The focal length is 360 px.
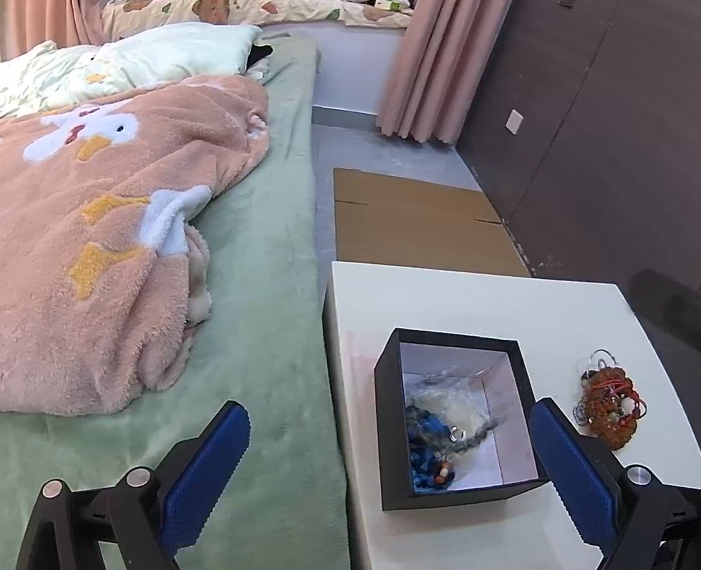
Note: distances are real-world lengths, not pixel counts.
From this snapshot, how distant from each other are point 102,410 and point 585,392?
1.452 ft

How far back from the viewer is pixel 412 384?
27.4cm

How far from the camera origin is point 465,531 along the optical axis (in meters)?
0.200

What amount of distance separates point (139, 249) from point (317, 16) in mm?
1565

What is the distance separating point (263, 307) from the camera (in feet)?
1.026

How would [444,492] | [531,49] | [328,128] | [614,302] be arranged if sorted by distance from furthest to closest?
1. [328,128]
2. [531,49]
3. [614,302]
4. [444,492]

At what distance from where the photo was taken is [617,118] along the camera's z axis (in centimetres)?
73.8

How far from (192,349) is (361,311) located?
154 mm

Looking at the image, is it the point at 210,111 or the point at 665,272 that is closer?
the point at 210,111

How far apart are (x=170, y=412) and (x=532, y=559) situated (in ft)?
0.976

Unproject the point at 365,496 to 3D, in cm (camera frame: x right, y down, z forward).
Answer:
(0.7, 14.4, 21.2)

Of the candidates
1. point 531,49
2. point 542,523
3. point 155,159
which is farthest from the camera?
point 531,49

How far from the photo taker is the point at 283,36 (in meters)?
1.250

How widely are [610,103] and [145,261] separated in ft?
3.925

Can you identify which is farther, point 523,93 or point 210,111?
point 523,93

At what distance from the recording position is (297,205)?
44.0 centimetres

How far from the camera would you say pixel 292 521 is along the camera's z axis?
195 millimetres

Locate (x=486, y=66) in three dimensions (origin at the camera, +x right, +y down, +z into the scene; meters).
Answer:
(0.653, -1.127, 1.461)

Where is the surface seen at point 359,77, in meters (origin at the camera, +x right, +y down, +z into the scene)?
(0.020, -1.016, 1.527)

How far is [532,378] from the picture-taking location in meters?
0.308

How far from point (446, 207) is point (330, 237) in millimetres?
537

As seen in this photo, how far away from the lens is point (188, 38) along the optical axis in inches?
24.63
